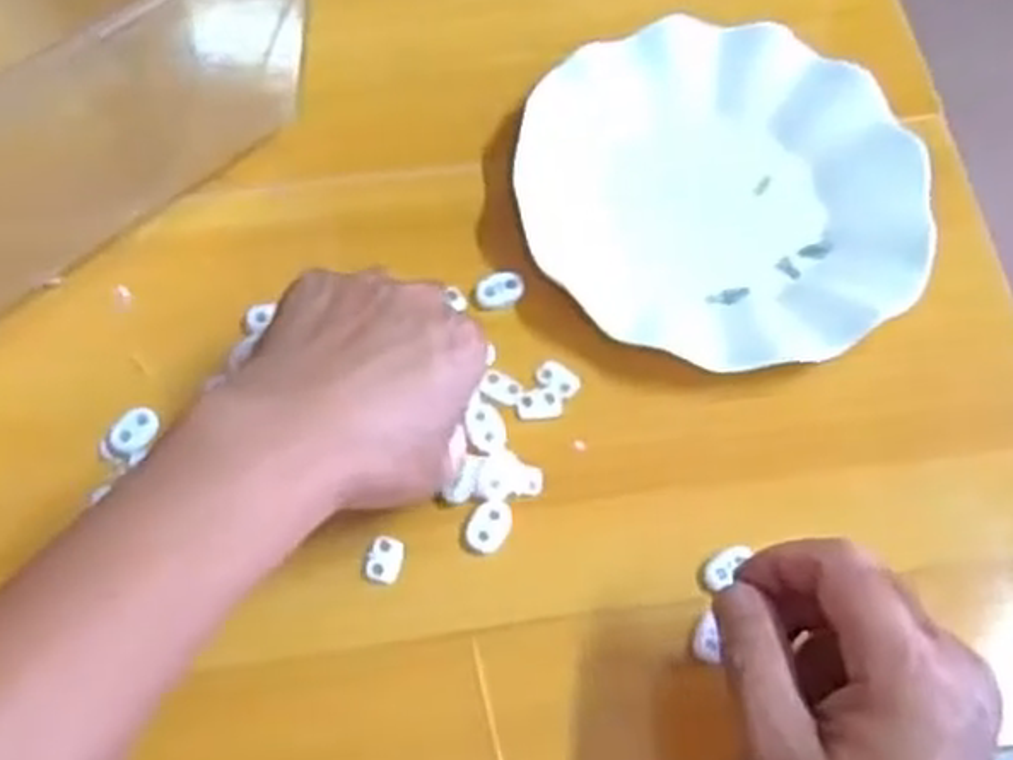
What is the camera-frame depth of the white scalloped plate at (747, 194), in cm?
57.2
